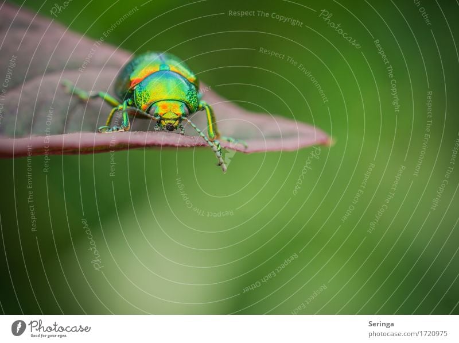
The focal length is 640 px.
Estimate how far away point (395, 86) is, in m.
0.042
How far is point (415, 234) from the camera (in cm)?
4.3
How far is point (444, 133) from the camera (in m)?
0.044
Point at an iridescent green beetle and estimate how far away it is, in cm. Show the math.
Position in the image: (159, 96)
Edges: (64, 81), (243, 143)
Apparent size = √((243 − 64)² + (143 − 81)²) = 189 px
Physical size ≈ 1.1 cm
Distance = focal length × physical size / apparent size = 640 × 1.1 / 189 = 3.7 cm
